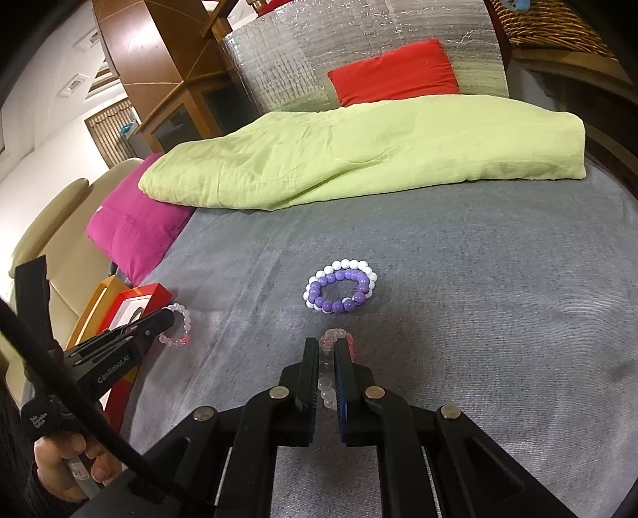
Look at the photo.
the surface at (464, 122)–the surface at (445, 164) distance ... 8.5 centimeters
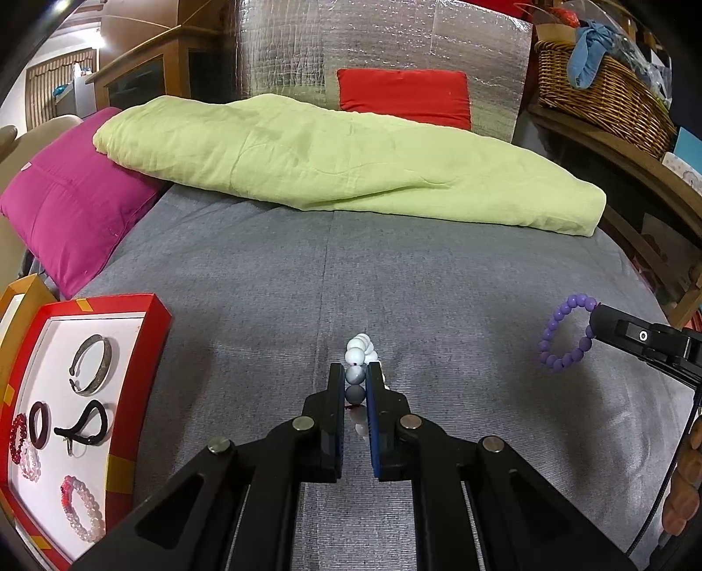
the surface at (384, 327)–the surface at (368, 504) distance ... 13.2 centimeters
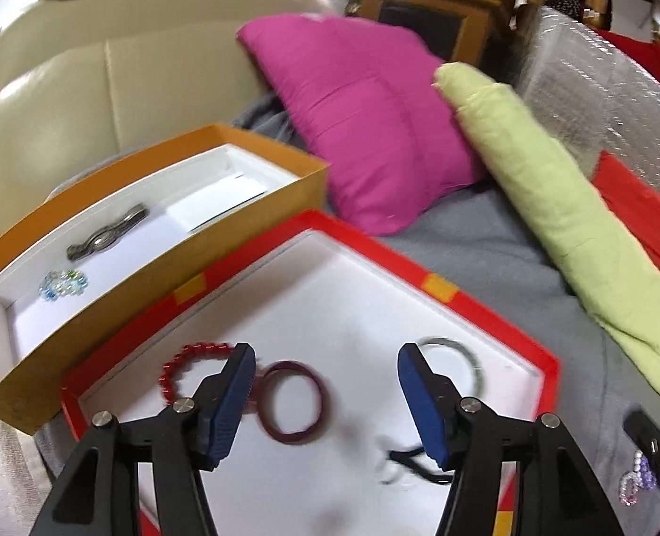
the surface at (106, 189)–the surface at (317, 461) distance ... 33.4 centimeters
